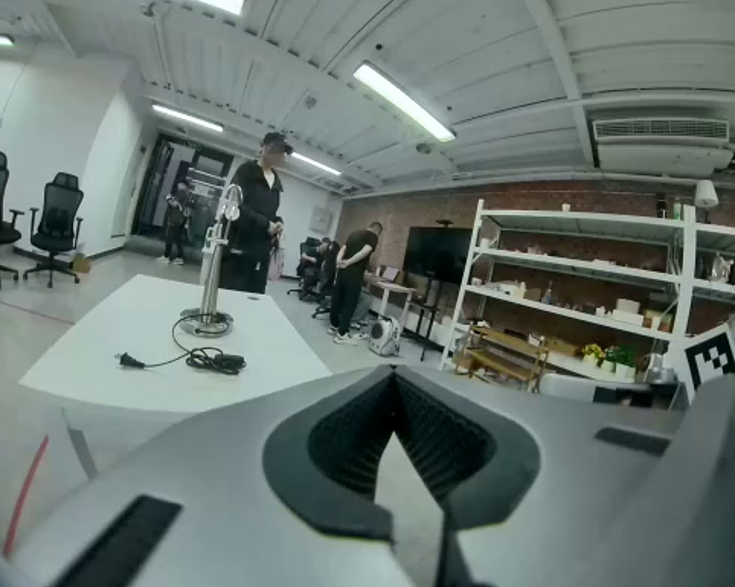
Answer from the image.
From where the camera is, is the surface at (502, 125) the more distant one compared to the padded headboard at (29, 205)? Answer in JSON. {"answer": null}
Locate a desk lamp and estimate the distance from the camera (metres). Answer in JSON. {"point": [215, 264], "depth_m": 0.57}
